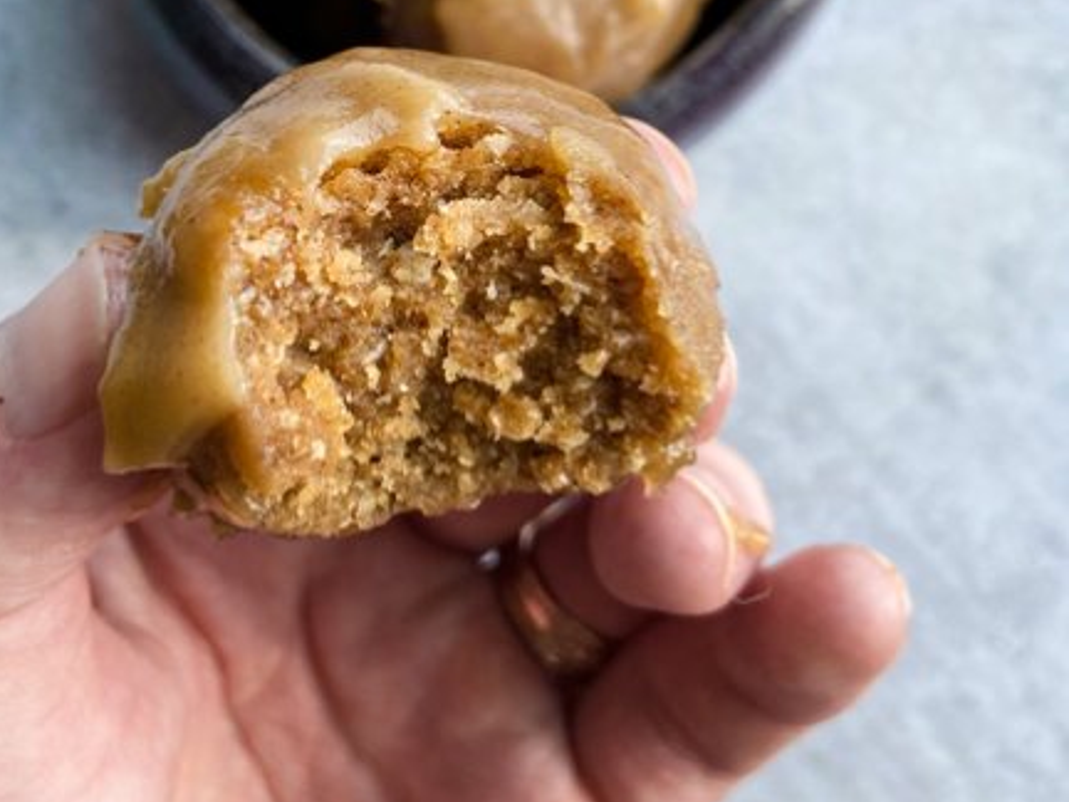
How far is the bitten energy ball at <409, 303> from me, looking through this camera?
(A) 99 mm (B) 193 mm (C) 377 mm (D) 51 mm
B
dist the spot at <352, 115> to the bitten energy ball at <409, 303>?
14 mm
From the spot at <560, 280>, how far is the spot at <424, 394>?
13 mm
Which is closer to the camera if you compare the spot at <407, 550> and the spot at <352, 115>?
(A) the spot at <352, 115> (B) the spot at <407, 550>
A
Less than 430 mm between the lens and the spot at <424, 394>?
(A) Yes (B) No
A
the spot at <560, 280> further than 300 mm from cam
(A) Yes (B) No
B
